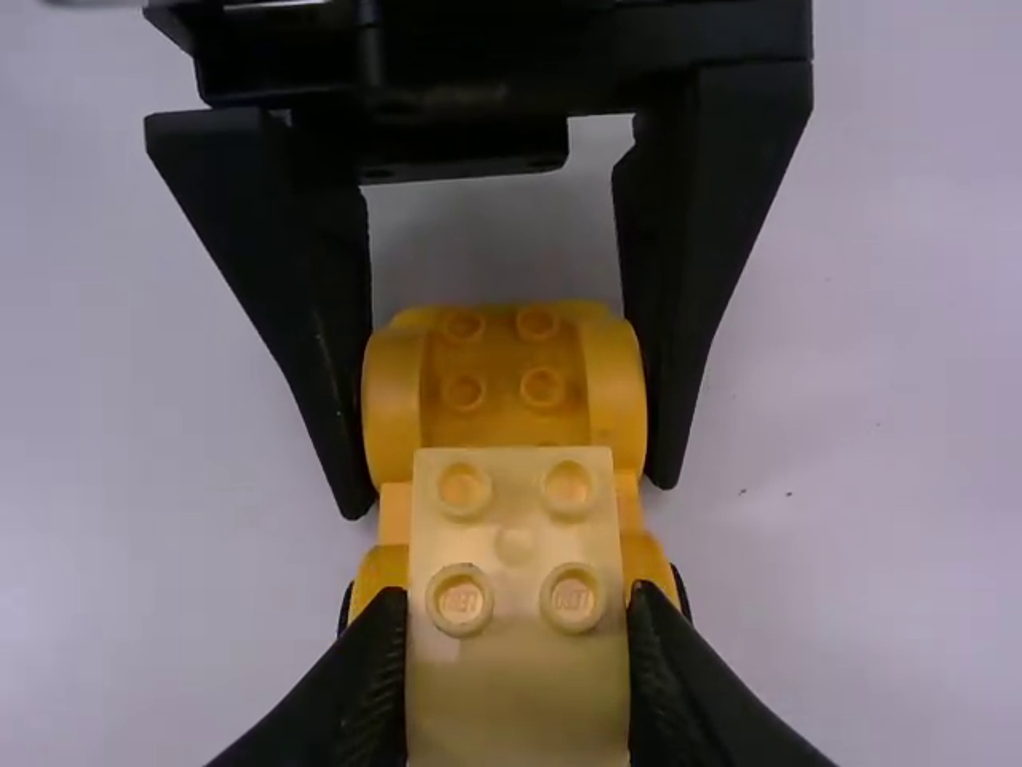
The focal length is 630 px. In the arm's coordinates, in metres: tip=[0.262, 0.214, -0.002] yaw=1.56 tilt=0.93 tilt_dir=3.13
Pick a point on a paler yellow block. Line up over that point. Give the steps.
Paler yellow block: at (514, 534)
Where the gripper would land: (517, 620)
Error right in the picture ≈ 0.000 m
Error up in the picture ≈ 0.012 m
Picture right, in the arm's axes = (cos(yaw), sin(yaw)) = (cos(1.56), sin(1.56)) = (0.011, 1.000)
Picture up, in the arm's axes = (-sin(yaw), cos(yaw)) = (-1.000, 0.011)
Move = error right × picture right + error up × picture up = 0.000 × (0.011, 1.000) + 0.012 × (-1.000, 0.011) = (-0.012, 0.000) m
Target = tip + move = (0.262, 0.214) + (-0.012, 0.000) = (0.250, 0.214) m
Length of the move = √((-0.012)² + 0.000²) = 0.012 m
Already lined up (within 0.02 m)? 0.012 < 0.02, so yes
